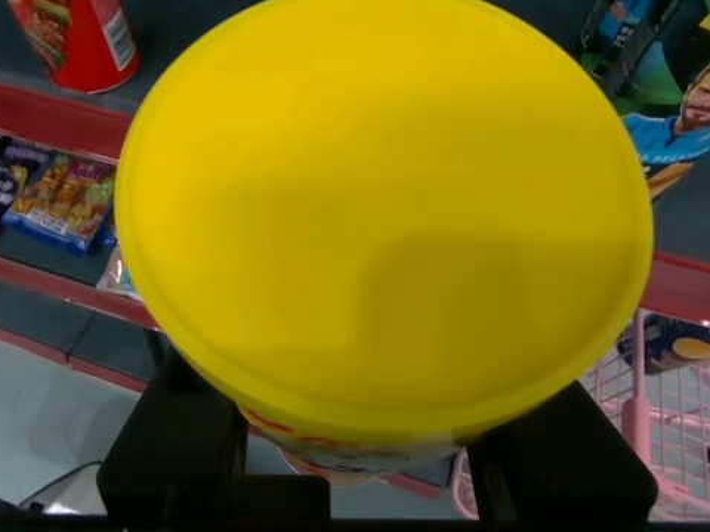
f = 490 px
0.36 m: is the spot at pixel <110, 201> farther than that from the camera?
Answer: yes
